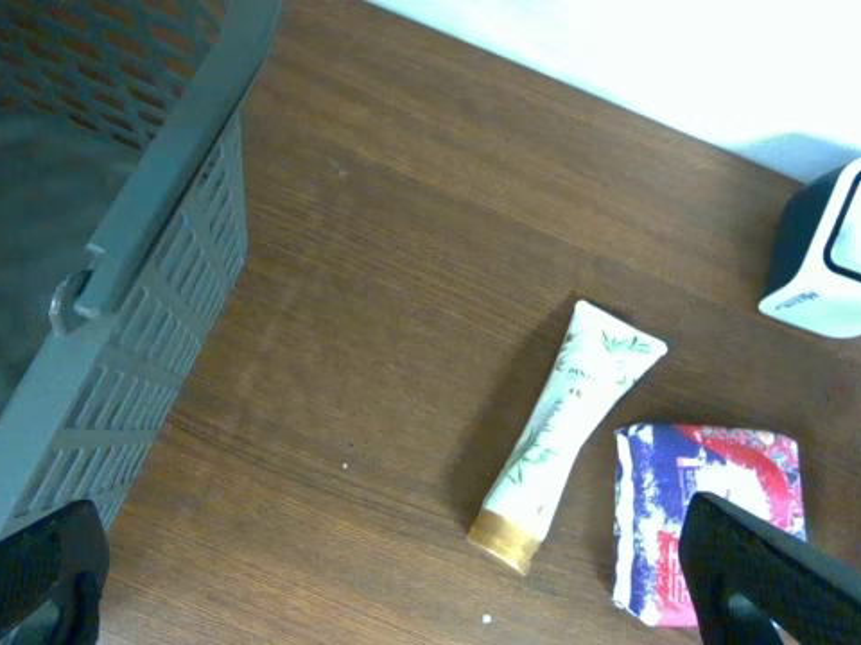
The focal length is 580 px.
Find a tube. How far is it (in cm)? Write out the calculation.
Location: (608, 352)
Edges: (482, 547), (624, 323)
Size in pixels = √((624 − 482)² + (547 − 323)²) = 265 px
Real size ≈ 20.7 cm
Distance from the camera = focal length × real size / size in pixels = 580 × 20.7 / 265 = 45.3 cm
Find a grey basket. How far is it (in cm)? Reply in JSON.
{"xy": [31, 119], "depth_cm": 47.1}
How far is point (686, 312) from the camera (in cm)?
49.9
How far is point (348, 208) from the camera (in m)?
0.493
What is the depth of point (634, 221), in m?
0.515
